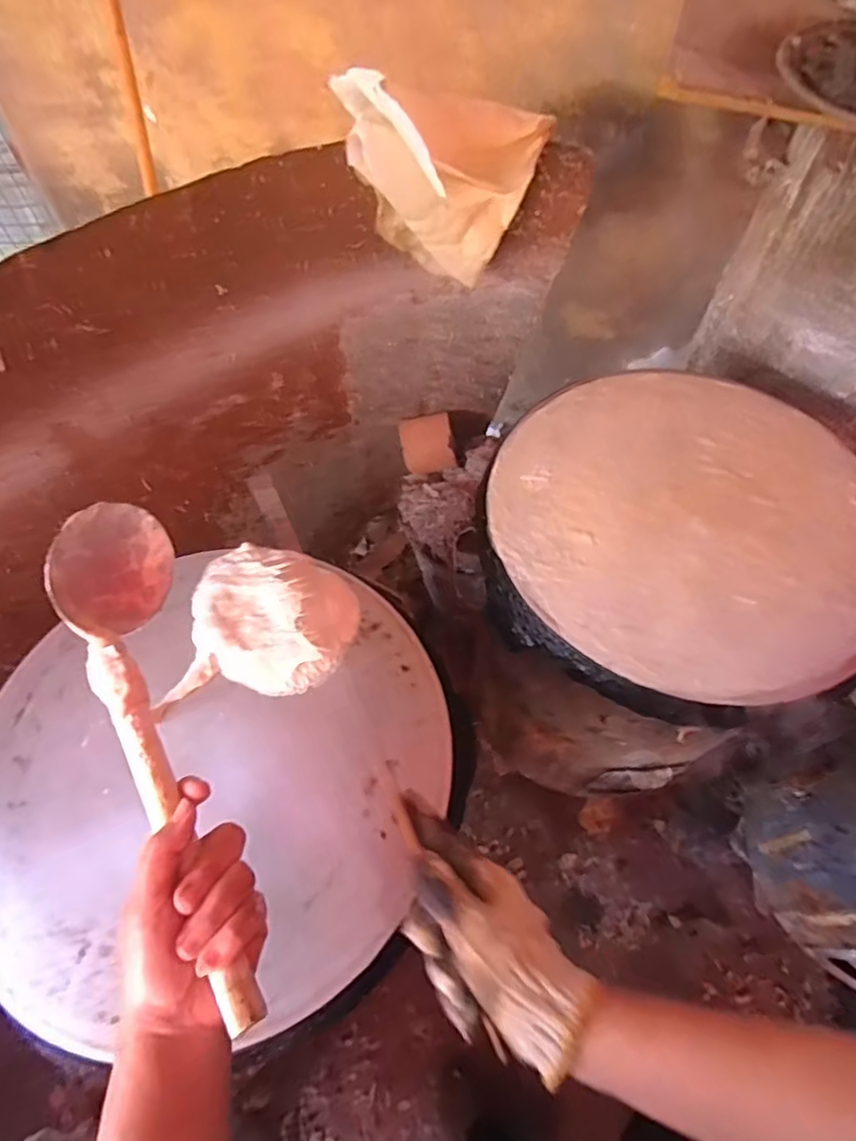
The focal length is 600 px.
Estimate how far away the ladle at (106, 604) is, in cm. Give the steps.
Edges: (61, 525), (265, 1016)
Actual size: about 34.2 cm
Size in the image = sqrt((265 - 61)^2 + (1016 - 525)^2) = 532 px
Depth = focal length * actual size / size in the image = 600 * 34.2 / 532 = 38.6 cm
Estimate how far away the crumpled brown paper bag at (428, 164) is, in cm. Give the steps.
Edges: (328, 83), (548, 140)
Actual size: about 21.8 cm
Size in the image = sqrt((548 - 328)^2 + (140 - 83)^2) = 227 px
Depth = focal length * actual size / size in the image = 600 * 21.8 / 227 = 57.6 cm
